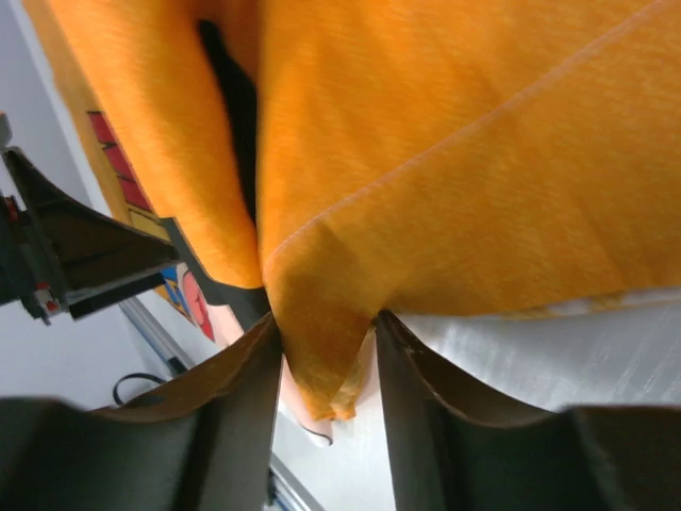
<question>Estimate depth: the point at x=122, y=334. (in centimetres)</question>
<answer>Approximately 69.7 cm.</answer>
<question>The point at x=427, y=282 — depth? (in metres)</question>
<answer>That's 0.116 m.</answer>
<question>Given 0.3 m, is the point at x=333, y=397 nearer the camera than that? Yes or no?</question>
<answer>Yes.</answer>
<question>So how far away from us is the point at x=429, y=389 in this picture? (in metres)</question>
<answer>I'd estimate 0.080 m.</answer>
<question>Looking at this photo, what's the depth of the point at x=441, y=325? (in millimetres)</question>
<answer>Roughly 130 mm from the viewpoint.</answer>
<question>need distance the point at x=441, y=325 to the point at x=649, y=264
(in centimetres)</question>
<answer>That's roughly 6.1 cm.</answer>
